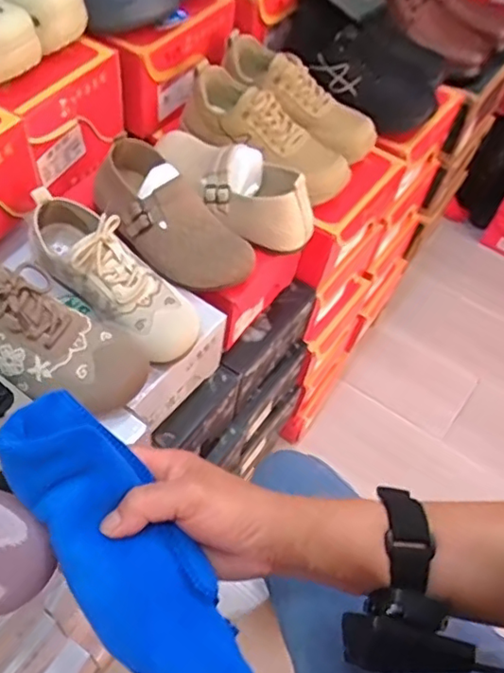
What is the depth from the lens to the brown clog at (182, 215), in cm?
66.4
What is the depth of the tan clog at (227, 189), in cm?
70.4
